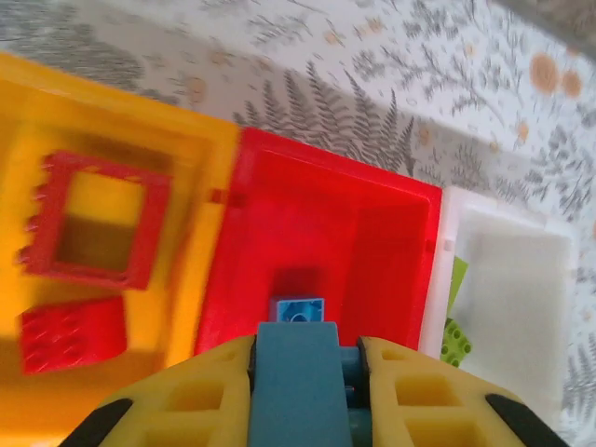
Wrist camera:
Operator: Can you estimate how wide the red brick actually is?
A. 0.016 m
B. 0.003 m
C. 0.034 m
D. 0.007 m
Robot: C
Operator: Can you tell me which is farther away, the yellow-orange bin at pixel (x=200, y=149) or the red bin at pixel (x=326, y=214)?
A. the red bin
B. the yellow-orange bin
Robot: A
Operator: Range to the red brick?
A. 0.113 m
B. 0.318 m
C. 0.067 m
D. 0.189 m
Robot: D
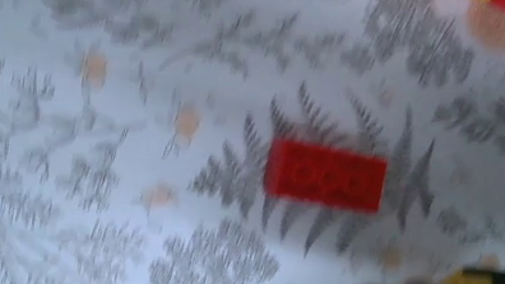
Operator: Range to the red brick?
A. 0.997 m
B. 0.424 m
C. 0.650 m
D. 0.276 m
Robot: D
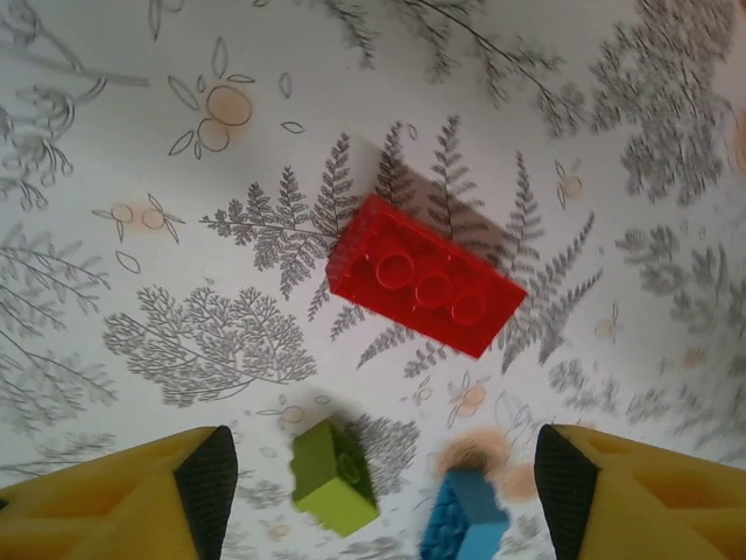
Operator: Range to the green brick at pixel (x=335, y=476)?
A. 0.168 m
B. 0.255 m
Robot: A
